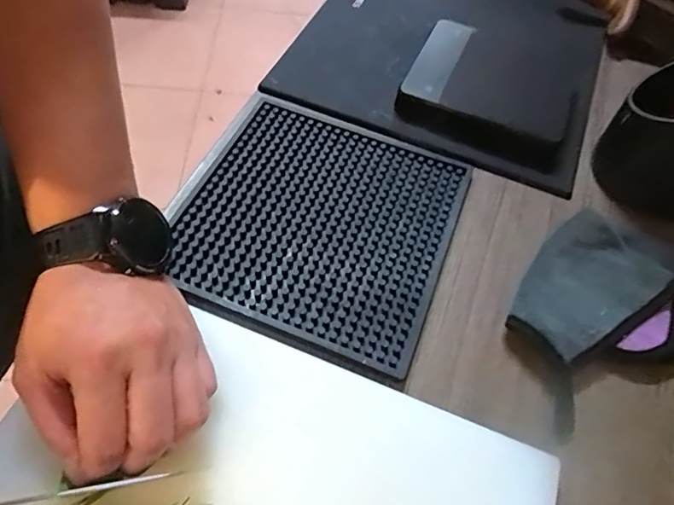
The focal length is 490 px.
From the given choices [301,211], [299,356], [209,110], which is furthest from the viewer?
[209,110]

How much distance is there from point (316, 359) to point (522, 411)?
5.42 inches

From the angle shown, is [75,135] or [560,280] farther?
[560,280]

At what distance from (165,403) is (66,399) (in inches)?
2.19

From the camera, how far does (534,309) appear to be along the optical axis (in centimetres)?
33.4

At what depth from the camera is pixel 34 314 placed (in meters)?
0.25

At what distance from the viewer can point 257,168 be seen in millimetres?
406

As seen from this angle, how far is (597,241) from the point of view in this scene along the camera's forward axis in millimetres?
365

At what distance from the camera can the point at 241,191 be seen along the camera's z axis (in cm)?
39.1

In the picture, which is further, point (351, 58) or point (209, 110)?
point (209, 110)

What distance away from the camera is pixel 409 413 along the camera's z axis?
0.29 metres

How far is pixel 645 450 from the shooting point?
31.0cm

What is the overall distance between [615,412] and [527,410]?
5.9 cm

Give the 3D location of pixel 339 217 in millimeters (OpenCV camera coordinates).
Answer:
(2, -28, 382)

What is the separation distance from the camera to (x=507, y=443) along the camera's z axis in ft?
0.93

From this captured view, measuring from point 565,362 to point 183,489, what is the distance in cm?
23.9

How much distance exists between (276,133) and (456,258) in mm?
187

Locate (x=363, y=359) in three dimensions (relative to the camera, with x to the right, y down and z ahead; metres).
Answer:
(0.017, 0.069, 0.319)

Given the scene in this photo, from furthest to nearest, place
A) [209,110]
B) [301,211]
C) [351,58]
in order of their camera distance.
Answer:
[209,110] → [351,58] → [301,211]

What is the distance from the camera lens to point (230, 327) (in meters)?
0.31

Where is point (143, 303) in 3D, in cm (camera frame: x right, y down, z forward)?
(-10.2, 2.7, 26.0)

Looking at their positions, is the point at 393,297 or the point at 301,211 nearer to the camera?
the point at 393,297

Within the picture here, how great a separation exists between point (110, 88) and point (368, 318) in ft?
0.69
